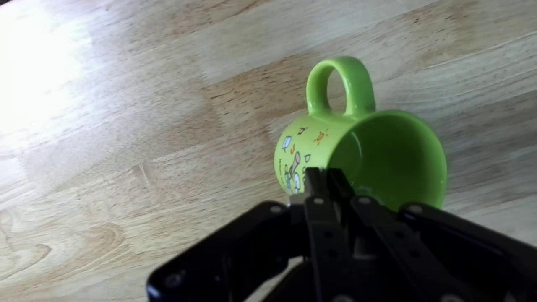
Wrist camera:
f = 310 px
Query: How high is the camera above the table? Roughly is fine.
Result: 30 cm.
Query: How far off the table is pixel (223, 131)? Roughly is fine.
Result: 0 cm.
